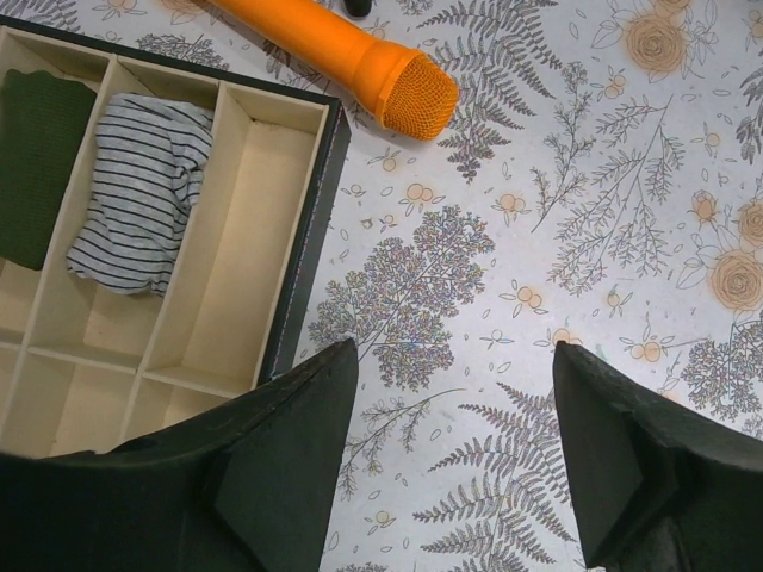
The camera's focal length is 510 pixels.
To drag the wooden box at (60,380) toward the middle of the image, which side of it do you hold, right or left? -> Right
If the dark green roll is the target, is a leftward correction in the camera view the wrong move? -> No
